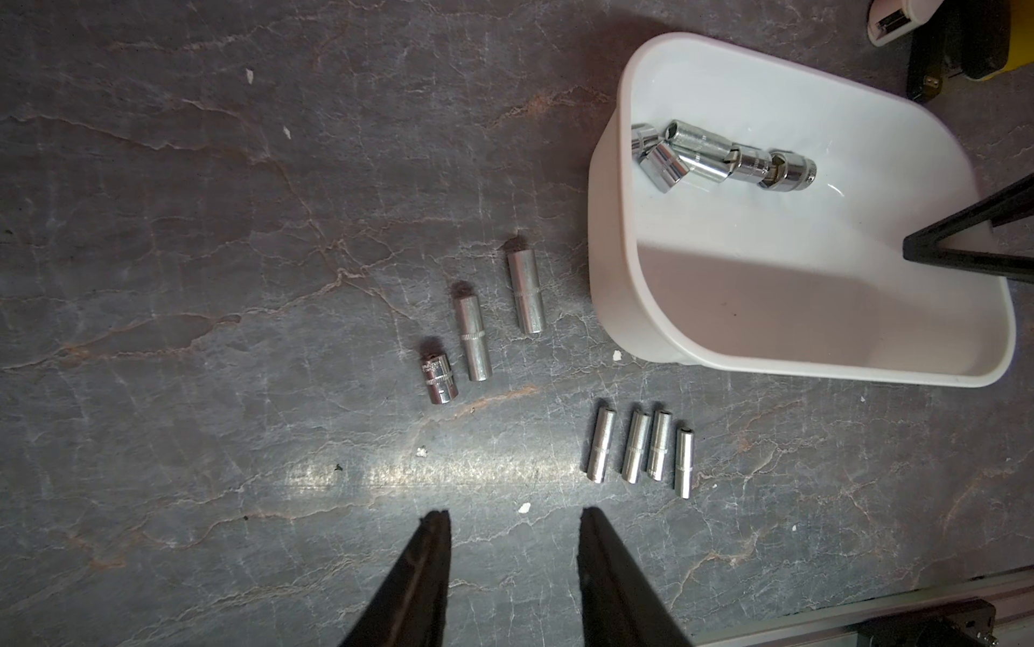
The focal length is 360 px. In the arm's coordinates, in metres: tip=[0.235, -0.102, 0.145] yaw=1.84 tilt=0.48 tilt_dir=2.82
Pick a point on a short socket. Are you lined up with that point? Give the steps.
Short socket: at (436, 367)
Spot straight below the gripper: (454, 397)
Offset right in the image ≈ -0.011 m
Offset up in the image ≈ 0.017 m
Image right, in the arm's axes = (cos(yaw), sin(yaw)) = (cos(1.84), sin(1.84)) = (-0.266, 0.964)
Image up, in the arm's axes = (-sin(yaw), cos(yaw)) = (-0.964, -0.266)
Move = offset right × image right + offset up × image up = -0.011 × (-0.266, 0.964) + 0.017 × (-0.964, -0.266) = (-0.013, -0.015) m
Target = tip + move = (0.235, -0.102) + (-0.013, -0.015) = (0.222, -0.117) m
Length of the move = √((-0.013)² + (-0.015)²) = 0.01985 m
Lined up (within 0.02 m)? 0.01985 < 0.02, so yes
